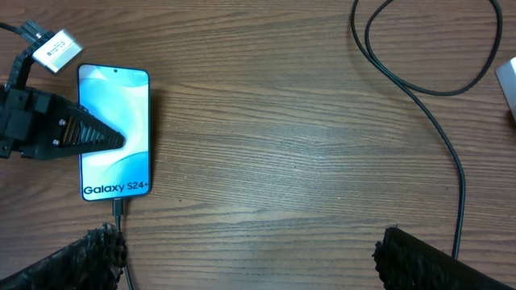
Shift needed to aim at the phone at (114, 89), excluding any forward motion?
A. right 16.5 cm; up 0.3 cm B. left 16.5 cm; up 0.3 cm
Answer: B
What forward distance along the tool axis separates the fingertips from the phone?
A. 22.7 cm B. 9.7 cm C. 14.9 cm
Answer: A
